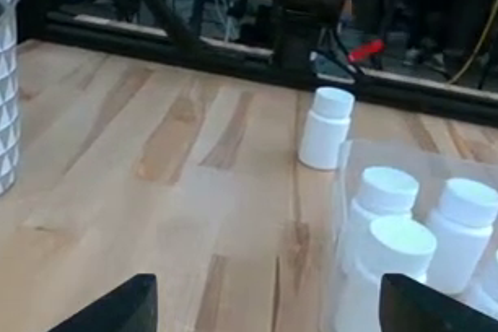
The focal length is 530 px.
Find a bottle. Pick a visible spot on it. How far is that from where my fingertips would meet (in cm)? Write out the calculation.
Where the fingertips would meet: pixel (283, 301), depth ≈ 10.9 cm
Bottle: pixel (459, 222), depth ≈ 32.5 cm
Ahead = object depth − fingertip depth = 32.5 − 10.9 = 21.6 cm
Right of the fingertips ≈ 13.0 cm
Down from the fingertips ≈ -1.2 cm
Straight-line distance = √(ahead² + right² + down²) = √(21.6² + 13.0² + (-1.2)²) = 25.2 cm
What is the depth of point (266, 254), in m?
0.378
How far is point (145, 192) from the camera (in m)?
0.428
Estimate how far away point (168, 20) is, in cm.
70.9
